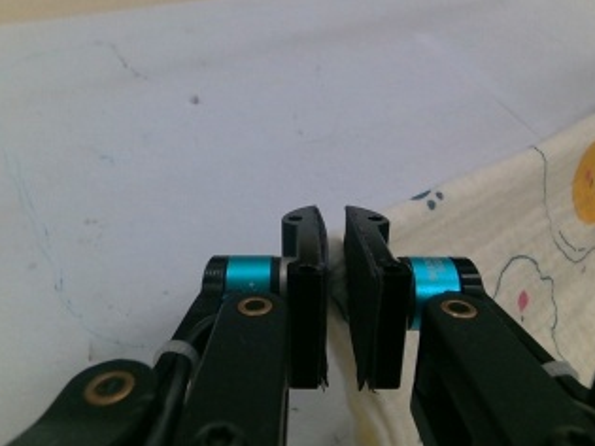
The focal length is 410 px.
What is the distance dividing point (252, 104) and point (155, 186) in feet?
0.249

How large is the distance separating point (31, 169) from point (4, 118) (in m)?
0.035

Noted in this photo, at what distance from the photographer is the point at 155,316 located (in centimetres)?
14.8

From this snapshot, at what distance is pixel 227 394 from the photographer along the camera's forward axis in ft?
0.172

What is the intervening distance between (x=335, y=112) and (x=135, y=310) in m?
0.153

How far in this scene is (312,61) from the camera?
0.855 ft

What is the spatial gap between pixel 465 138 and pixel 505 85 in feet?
0.266

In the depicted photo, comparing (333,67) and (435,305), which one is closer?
(435,305)

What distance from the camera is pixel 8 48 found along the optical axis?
212mm

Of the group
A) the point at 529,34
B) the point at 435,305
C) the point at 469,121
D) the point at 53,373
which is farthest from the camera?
the point at 529,34

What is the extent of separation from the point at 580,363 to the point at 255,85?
20.9cm

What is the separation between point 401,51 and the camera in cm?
29.0

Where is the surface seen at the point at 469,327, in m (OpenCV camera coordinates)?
(0.027, 0.016, 0.064)

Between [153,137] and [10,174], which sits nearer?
[10,174]

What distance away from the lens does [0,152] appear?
17.4cm

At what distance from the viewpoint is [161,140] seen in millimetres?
197

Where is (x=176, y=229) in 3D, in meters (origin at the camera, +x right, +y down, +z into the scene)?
(-0.051, 0.003, 0.170)

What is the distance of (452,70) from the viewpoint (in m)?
0.289

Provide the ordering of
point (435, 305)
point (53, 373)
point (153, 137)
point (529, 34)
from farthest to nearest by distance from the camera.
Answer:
point (529, 34) → point (153, 137) → point (53, 373) → point (435, 305)

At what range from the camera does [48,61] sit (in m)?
0.212

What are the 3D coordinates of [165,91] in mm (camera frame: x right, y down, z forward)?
(-71, -70, 217)

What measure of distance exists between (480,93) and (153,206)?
0.229 meters

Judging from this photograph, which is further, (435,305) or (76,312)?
(76,312)
